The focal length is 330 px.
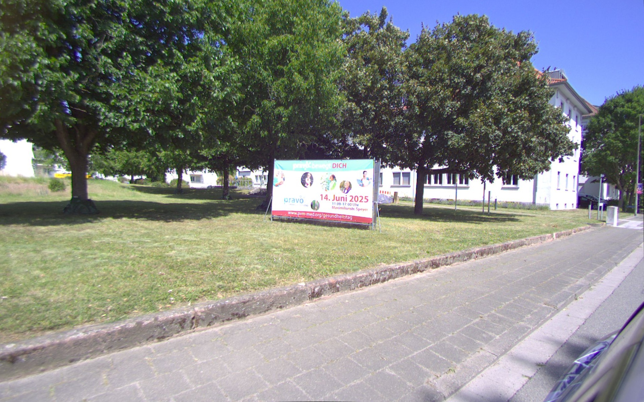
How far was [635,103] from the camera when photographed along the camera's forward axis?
3258 cm

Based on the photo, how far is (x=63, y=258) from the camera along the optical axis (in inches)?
184

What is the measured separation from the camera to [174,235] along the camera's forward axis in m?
7.55

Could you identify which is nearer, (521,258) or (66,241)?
(66,241)

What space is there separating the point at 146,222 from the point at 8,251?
475cm

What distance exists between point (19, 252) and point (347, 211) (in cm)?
709

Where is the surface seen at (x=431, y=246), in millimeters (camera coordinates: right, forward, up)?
(2355, 6890, -983)

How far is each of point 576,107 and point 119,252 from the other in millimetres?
40726

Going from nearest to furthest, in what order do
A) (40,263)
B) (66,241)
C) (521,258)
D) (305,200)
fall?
(40,263) < (66,241) < (521,258) < (305,200)

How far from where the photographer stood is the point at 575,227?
12872mm

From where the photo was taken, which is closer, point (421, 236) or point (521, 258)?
point (521, 258)

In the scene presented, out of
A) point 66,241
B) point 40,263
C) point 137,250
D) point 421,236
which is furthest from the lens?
point 421,236

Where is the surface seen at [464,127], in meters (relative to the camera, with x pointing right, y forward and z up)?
(6.34, 14.36, 2.88)

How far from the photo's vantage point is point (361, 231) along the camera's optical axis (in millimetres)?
8830

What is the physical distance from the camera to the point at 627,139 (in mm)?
32797

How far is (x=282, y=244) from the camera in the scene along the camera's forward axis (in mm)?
6578

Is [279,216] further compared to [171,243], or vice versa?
[279,216]

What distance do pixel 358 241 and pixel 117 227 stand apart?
5928mm

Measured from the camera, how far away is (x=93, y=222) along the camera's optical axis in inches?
370

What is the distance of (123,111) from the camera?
382 inches

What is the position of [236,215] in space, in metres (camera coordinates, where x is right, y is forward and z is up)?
(-2.98, 12.23, -0.66)

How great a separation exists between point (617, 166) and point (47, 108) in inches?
1870

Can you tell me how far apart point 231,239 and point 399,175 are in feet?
112
